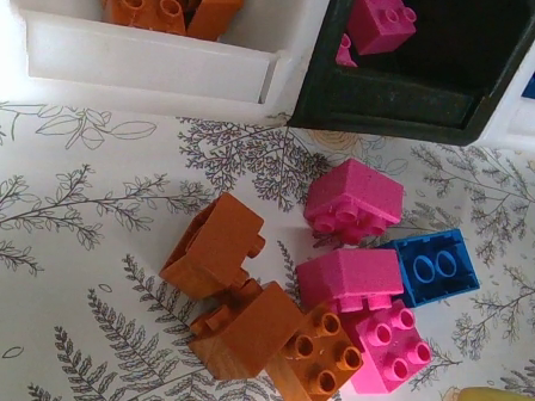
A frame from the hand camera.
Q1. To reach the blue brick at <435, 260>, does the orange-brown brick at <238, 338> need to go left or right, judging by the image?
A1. right

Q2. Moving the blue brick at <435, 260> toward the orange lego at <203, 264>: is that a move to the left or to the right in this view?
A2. left

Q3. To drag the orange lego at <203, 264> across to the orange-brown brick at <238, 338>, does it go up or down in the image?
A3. down

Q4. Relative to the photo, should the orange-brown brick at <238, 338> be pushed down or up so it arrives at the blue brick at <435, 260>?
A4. up

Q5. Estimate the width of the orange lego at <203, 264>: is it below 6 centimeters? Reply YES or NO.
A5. YES

